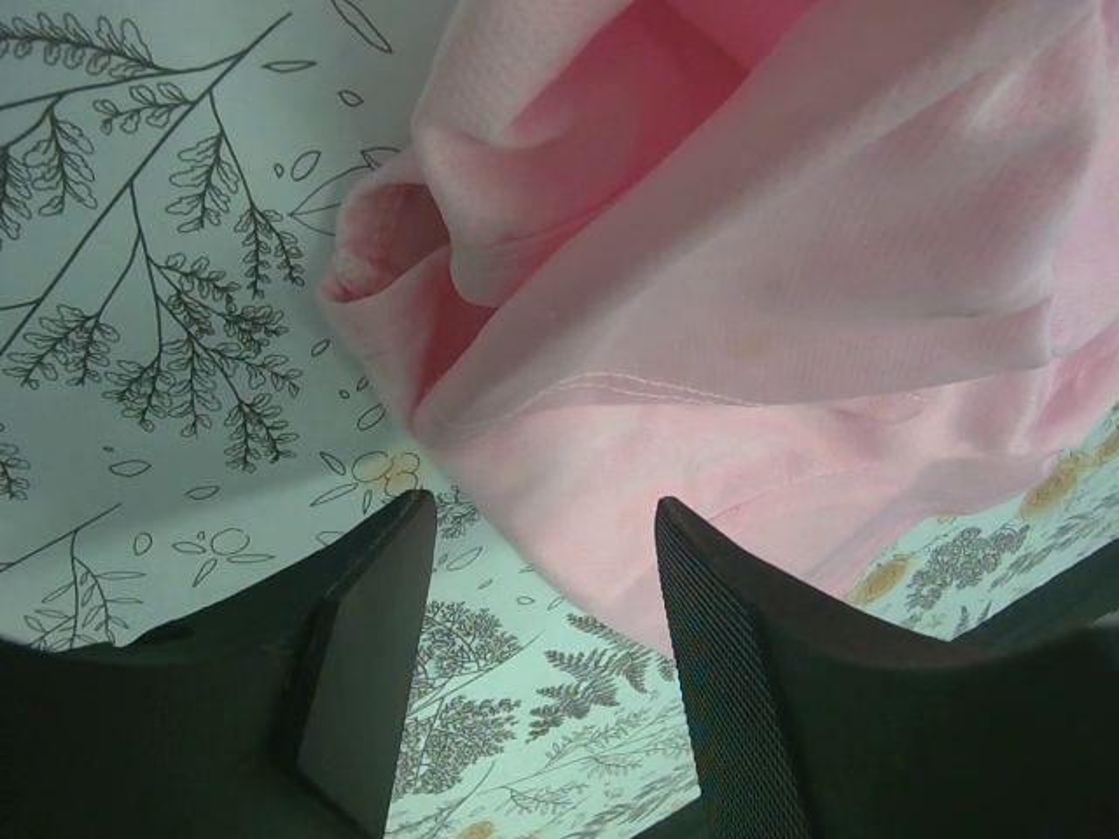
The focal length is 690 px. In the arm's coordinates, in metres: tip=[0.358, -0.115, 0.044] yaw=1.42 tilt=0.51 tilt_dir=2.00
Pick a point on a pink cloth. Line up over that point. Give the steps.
Pink cloth: at (759, 261)
Spot straight below the gripper: (495, 443)
Error right in the picture ≈ 0.035 m
Error up in the picture ≈ 0.056 m
Picture right, in the arm's axes = (cos(yaw), sin(yaw)) = (cos(1.42), sin(1.42)) = (0.150, 0.989)
Picture up, in the arm's axes = (-sin(yaw), cos(yaw)) = (-0.989, 0.150)
Move = error right × picture right + error up × picture up = 0.035 × (0.150, 0.989) + 0.056 × (-0.989, 0.150) = (-0.050, 0.043) m
New position = tip + move = (0.358, -0.115) + (-0.050, 0.043) = (0.308, -0.072) m
Distance to move = √((-0.050)² + 0.043²) = 0.066 m
Lined up to begin with (within 0.02 m)? 0.066 ≥ 0.02, so no
